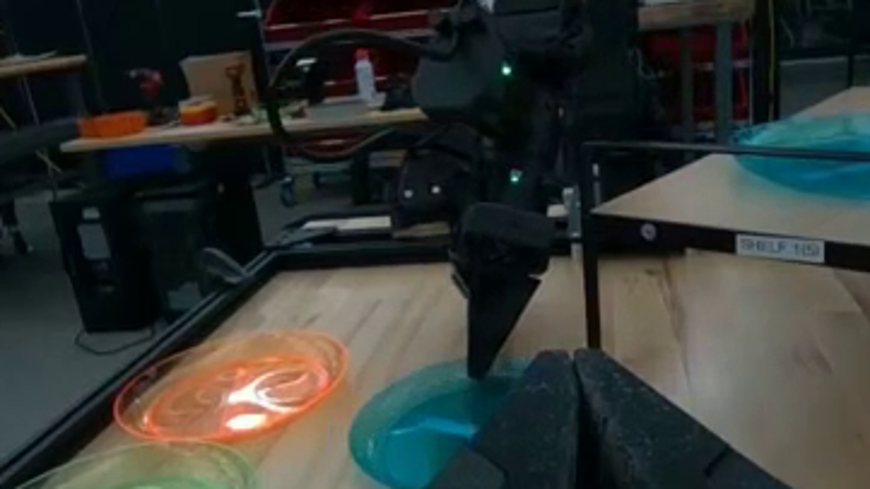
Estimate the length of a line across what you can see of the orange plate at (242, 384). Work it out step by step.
Physical size ≈ 15.8 cm
Opposite edges: (117, 417), (346, 359)
Apparent size = √((346 − 117)² + (417 − 359)²) = 236 px
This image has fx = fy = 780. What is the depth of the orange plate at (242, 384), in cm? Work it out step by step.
Depth = focal length × physical size ÷ apparent size = 780 × 15.8 ÷ 236 = 52.2 cm
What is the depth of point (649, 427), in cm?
8.0
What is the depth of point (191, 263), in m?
3.00
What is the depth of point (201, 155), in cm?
317.6
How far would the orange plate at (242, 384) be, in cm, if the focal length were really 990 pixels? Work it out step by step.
Depth = focal length × physical size ÷ apparent size = 990 × 15.8 ÷ 236 = 66.3 cm
